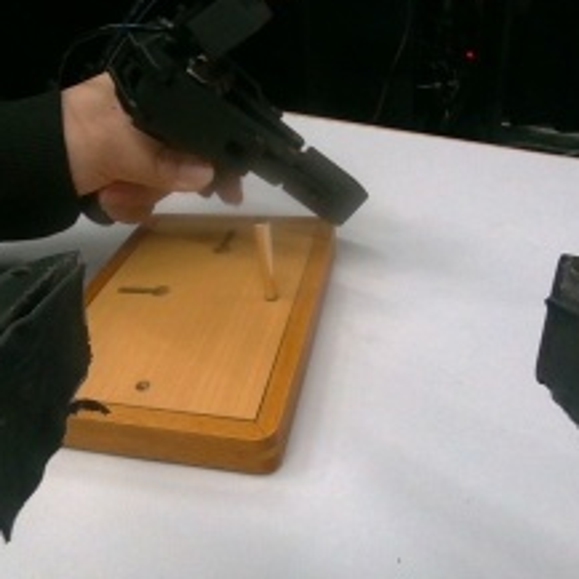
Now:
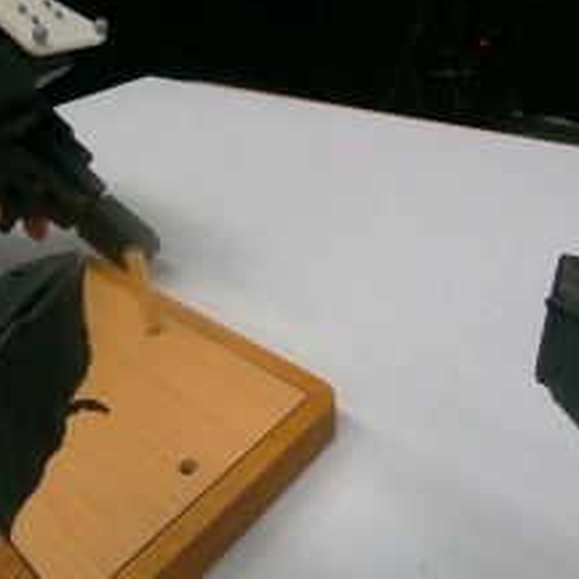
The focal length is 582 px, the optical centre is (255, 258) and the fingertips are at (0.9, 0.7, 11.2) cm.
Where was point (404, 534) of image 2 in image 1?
[380, 530]
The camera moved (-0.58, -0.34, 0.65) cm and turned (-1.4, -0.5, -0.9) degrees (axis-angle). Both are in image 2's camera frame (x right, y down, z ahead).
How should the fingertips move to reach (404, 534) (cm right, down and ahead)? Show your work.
Match in image 1: (380, 530)
Lens distortion: small
Corrected for the turn = (380, 530) rotated by (1.4, 0.5, 0.9) degrees = (380, 515)
Shift in x = 380 - 404 = -24 px
Pixels from centre = 380 - 255 = 125 px
Depth = (focal length · move right - pixels from centre · move ahead) / shift = (582 · (-0.58) - 125 · 0.65) / (-24) = (-337.56 - 81.25) / (-24) = -418.81 / (-24) = 17.5 cm
Right of the camera = (x - centre x) · depth / focal length = (404 - 255) · 17.5 / 582 = 4.5 cm
Down from the camera = (y - centre y) · depth / focal length = (534 - 258) · 17.5 / 582 = 8.3 cm
Offset = (right, down, depth) - fingertips = (4.5, 8.3, 17.5) - (0.9, 0.7, 11.2) = (3.6, 7.6, 6.3) cm
Between the fingers? no
